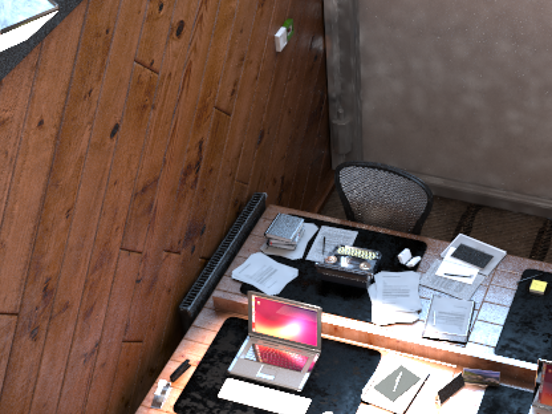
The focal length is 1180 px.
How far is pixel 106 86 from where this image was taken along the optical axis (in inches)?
198

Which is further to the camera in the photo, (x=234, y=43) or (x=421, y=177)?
(x=421, y=177)

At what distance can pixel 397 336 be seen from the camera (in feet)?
18.9

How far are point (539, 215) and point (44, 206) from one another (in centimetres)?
392

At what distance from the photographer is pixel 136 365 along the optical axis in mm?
5787

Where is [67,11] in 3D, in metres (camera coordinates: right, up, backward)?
(-0.77, 0.73, -4.55)

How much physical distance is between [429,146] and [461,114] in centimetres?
36

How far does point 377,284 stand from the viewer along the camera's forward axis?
616 centimetres

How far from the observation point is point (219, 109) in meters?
6.16

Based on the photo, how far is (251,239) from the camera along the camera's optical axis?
21.5 ft

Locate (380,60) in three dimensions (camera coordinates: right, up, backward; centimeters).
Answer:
(66, 92, -747)

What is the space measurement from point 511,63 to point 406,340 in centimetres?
219

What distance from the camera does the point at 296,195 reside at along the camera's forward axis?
7.51 metres

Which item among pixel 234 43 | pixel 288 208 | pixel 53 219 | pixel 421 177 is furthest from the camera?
pixel 421 177

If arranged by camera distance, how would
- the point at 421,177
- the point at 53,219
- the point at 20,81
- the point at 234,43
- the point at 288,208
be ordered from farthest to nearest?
1. the point at 421,177
2. the point at 288,208
3. the point at 234,43
4. the point at 53,219
5. the point at 20,81

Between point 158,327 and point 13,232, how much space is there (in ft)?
4.97

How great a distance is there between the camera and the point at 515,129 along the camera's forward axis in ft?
24.2

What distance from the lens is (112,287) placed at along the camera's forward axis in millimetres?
5410

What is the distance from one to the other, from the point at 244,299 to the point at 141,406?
0.79 m

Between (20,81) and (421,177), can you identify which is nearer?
(20,81)

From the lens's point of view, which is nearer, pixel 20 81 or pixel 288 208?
pixel 20 81

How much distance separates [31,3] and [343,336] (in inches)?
101

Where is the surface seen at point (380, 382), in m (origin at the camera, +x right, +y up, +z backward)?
(0.50, -0.85, -5.62)
